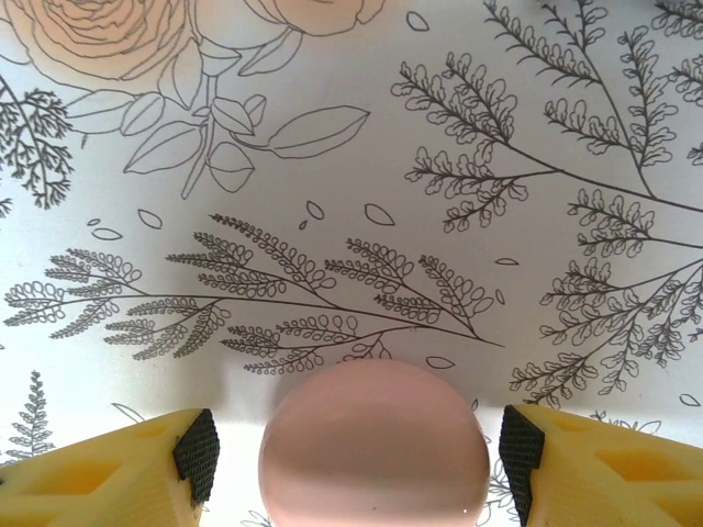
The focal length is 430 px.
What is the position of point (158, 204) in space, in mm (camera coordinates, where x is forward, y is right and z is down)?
(89, -41, -12)

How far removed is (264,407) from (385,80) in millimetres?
77

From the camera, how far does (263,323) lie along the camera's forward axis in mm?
96

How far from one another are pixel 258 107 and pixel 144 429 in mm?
65

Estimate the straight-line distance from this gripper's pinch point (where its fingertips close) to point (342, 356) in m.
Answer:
0.016

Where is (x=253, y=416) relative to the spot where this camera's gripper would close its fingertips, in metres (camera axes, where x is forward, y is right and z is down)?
(0.009, -0.025, 0.001)

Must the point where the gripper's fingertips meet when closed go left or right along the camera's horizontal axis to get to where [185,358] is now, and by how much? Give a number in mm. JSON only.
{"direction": "left", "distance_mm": 40}

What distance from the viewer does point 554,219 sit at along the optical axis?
89mm

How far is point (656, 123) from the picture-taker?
84mm

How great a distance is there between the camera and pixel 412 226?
90 millimetres

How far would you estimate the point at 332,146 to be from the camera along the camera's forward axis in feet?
0.280

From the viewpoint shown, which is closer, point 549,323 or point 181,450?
point 181,450

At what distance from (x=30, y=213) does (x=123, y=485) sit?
62 mm

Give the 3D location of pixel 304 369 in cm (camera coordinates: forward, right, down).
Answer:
(9.9, -1.1, 2.5)

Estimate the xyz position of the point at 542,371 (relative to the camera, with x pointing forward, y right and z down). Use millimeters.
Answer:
(99, 43, 25)

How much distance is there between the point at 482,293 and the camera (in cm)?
9.4

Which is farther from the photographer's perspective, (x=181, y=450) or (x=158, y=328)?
(x=158, y=328)

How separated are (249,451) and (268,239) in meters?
0.054

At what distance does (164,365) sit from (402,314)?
56mm

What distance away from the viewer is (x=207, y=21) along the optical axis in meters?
0.079

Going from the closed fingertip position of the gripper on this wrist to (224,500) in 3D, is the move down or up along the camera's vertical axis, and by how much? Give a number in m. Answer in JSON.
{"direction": "down", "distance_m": 0.025}

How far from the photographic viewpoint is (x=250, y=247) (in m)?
0.091

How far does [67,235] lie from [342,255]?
0.192 feet

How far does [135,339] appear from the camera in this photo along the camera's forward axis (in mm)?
97
